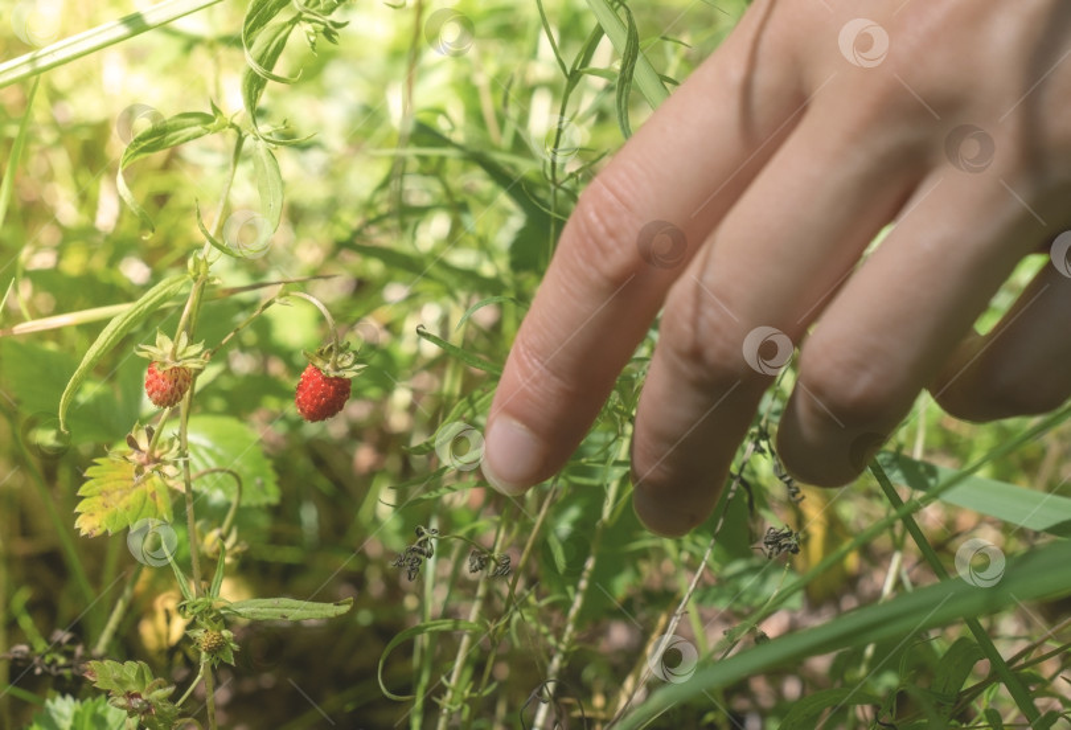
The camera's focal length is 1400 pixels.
> What distance is the yellowing leaf seen at (119, 497) from the camera at (centimeters)?
26.2
> I'd like to know the width of the red wild strawberry seen at (171, 368). Answer in centimeters.
1.1
> open gripper how much for the yellowing leaf seen at (119, 497) (centimeters)?
1.8
